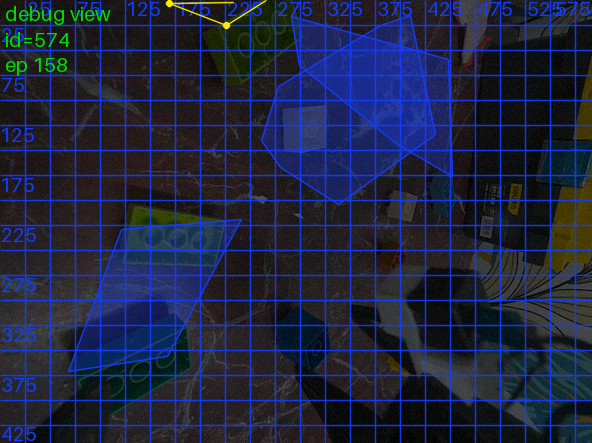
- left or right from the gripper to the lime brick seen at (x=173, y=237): Left
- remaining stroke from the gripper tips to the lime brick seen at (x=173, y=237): 10.8cm
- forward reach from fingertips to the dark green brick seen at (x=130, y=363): 6.3cm
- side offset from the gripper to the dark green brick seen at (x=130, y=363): 7.7cm to the left
